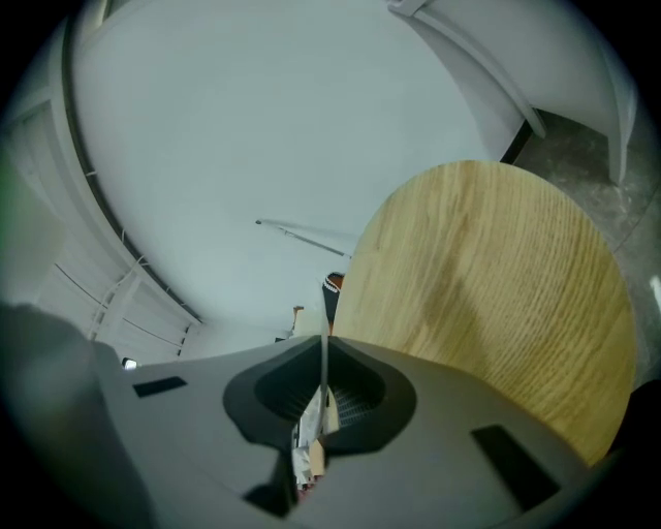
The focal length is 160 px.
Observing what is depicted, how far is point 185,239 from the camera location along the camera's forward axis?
2.954ft

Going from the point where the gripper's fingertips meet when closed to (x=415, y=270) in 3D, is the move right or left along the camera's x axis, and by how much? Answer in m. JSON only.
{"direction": "right", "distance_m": 0.123}

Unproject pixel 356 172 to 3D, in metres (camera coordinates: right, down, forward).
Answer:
(0.111, -0.363, 0.579)

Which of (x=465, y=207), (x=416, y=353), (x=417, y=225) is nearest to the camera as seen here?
(x=465, y=207)

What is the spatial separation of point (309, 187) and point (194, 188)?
0.62 meters

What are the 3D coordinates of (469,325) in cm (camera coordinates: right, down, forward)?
(12.2, 5.6, 10.4)

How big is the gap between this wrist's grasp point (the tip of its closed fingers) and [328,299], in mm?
1185

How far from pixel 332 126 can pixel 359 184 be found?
25.5 cm

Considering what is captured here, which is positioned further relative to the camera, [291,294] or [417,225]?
[291,294]

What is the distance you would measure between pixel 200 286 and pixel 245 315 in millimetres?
798

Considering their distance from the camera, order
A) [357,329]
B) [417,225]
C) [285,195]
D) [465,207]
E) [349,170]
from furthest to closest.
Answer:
[285,195]
[349,170]
[357,329]
[417,225]
[465,207]

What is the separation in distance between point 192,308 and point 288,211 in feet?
8.87

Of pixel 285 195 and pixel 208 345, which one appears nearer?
pixel 285 195

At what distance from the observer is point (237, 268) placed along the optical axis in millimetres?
1141

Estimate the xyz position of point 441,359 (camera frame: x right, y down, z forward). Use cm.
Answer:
(11.1, 9.6, 12.0)

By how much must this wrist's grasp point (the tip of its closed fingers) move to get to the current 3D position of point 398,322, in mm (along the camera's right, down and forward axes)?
(105, 35, 97)

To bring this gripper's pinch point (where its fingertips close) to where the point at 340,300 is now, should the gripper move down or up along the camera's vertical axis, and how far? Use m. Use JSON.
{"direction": "down", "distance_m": 0.081}

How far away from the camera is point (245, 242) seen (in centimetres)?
91.3

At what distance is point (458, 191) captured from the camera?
0.14m

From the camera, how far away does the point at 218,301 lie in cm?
167.7

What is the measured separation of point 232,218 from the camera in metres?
0.77

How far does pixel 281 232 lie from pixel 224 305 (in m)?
1.59

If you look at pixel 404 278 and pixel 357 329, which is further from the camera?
pixel 357 329

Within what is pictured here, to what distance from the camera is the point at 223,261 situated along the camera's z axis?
1.08 metres

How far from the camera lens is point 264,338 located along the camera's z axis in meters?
2.72

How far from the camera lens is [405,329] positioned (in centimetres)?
18.5

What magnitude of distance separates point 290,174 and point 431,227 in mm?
602
